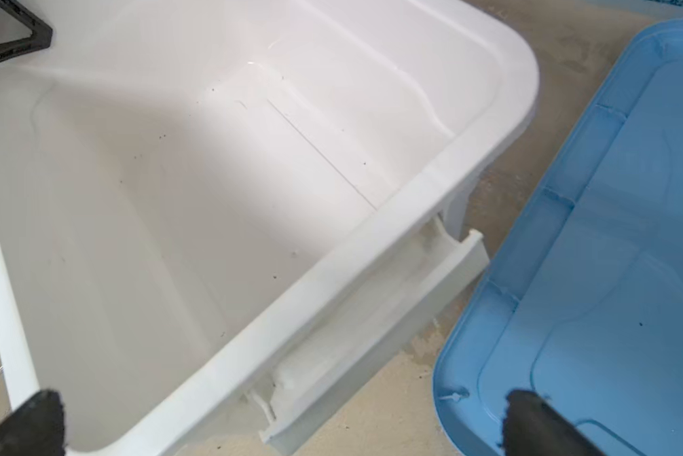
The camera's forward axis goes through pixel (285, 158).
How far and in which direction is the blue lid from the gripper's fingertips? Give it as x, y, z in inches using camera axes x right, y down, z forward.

(9.3, 0.3, 7.0)

